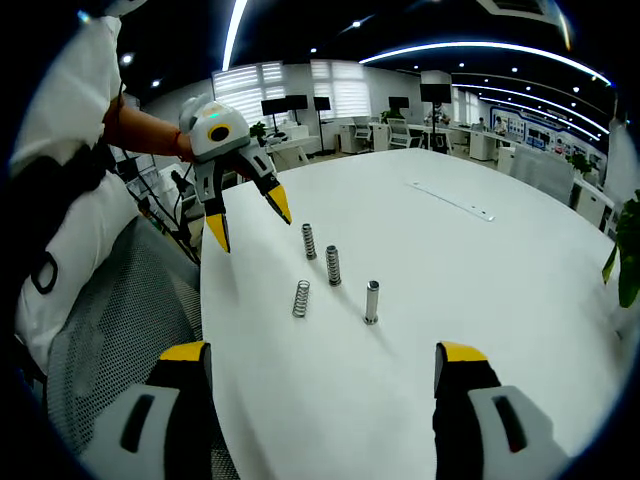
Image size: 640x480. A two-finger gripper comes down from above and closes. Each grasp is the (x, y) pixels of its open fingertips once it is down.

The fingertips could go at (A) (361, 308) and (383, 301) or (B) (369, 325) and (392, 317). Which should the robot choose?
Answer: A

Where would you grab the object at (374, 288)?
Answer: [[351, 294], [395, 313]]

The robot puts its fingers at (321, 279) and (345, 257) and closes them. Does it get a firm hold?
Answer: Yes

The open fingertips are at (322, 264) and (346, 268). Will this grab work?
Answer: Yes

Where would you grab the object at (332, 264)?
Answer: [[313, 267], [354, 267]]

